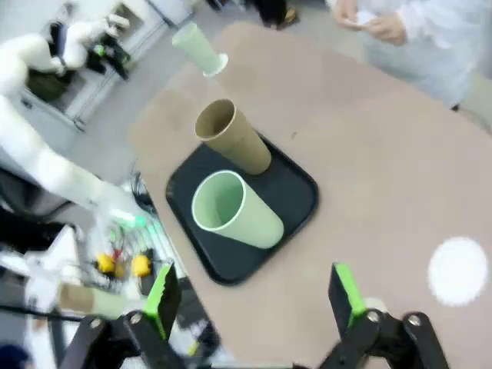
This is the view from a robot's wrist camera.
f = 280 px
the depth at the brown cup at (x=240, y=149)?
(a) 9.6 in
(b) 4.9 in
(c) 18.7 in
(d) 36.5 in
(c)
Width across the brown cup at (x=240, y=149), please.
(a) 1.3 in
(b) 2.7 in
(b)
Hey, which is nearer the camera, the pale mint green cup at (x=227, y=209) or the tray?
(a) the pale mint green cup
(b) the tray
(a)
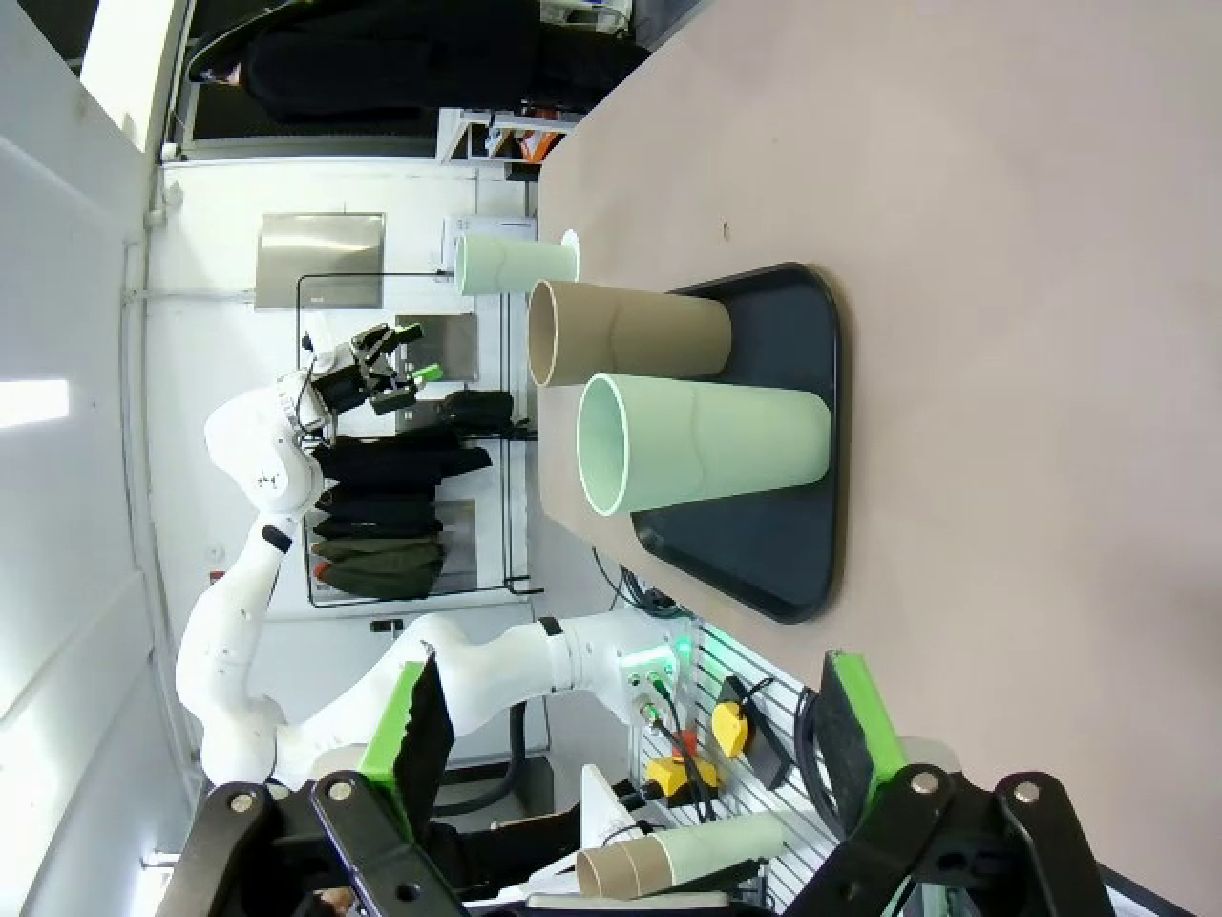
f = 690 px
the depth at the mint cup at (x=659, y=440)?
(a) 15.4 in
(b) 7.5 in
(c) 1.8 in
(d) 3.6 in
(a)
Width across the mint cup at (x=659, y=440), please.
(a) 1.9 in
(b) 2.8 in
(b)
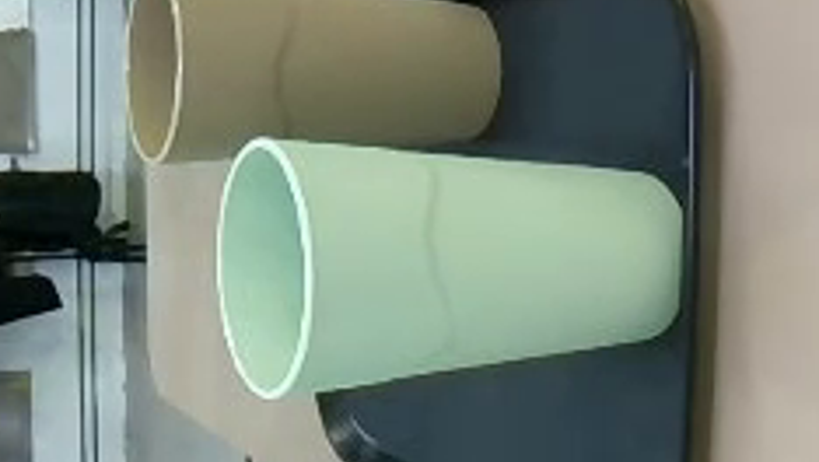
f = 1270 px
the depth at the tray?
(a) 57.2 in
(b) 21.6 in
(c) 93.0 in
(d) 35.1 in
(b)
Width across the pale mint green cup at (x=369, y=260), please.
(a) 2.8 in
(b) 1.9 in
(a)
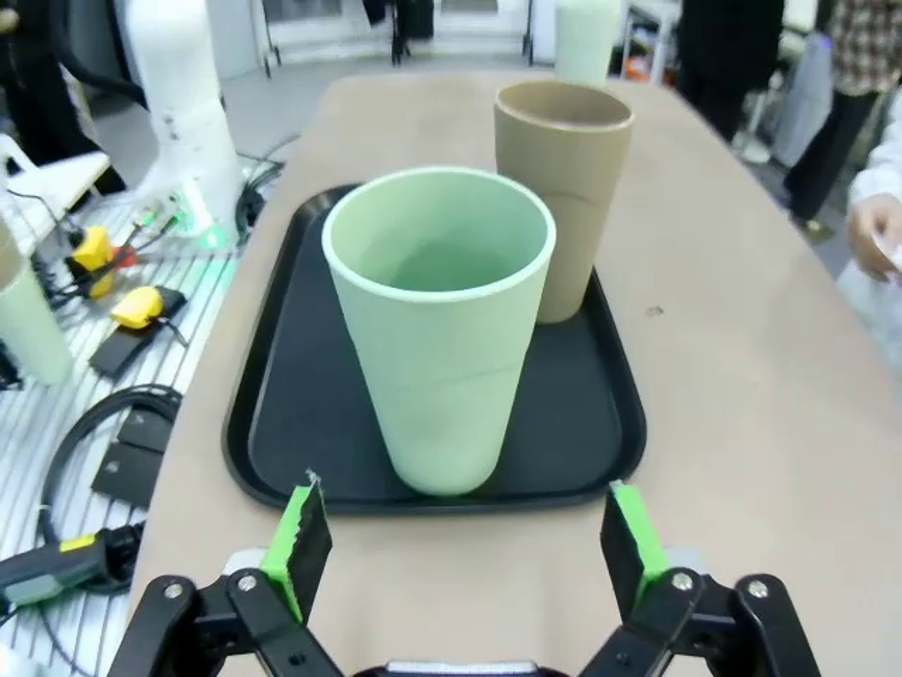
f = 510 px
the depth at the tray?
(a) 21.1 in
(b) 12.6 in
(b)
